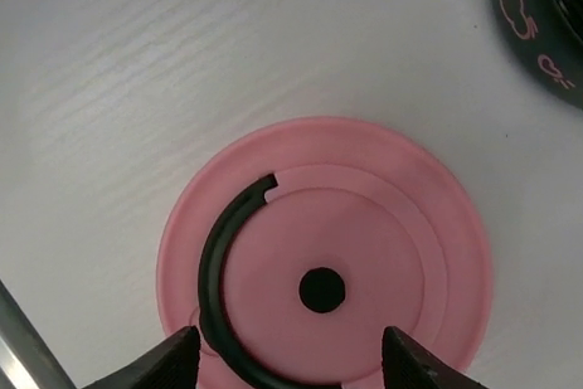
[request] how far to the pink lid from the fingertips
[reply] 44 millimetres
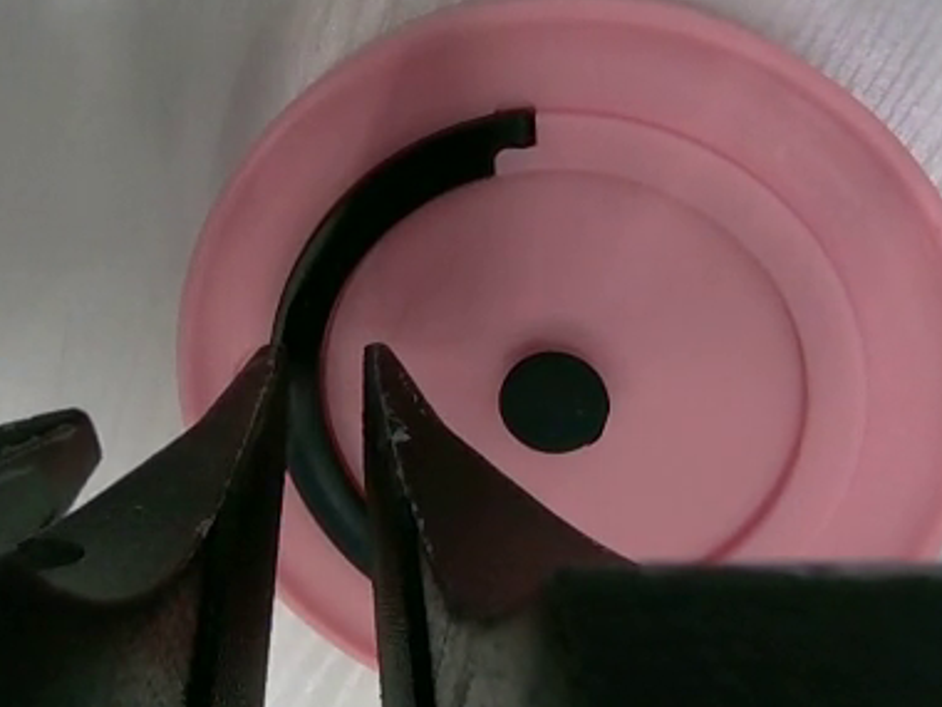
[request] how far to the pink lid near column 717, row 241 from the fingertips
[reply] 62 millimetres
